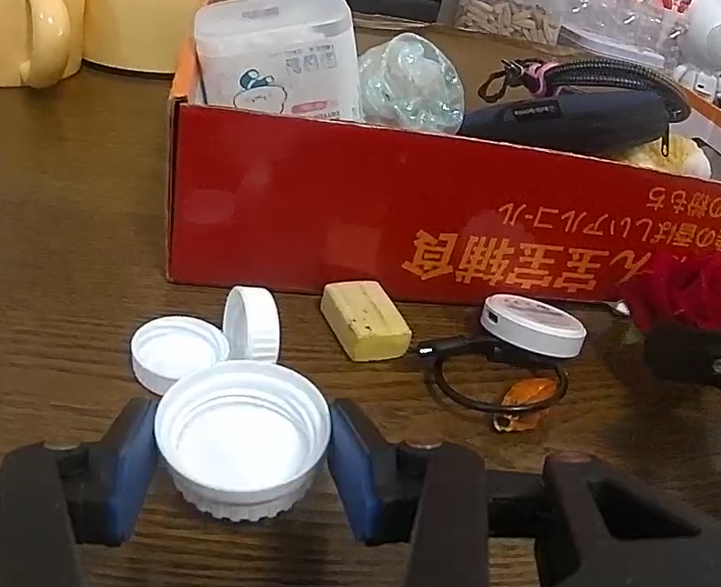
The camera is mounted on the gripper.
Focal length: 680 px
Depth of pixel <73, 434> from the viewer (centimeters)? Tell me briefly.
Roughly 17.8 cm from the viewpoint.
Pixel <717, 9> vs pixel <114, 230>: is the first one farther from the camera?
yes
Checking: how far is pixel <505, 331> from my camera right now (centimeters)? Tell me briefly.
Depth: 23.8 cm.
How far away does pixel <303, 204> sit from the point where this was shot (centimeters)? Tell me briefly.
Roughly 23.2 cm from the viewpoint.
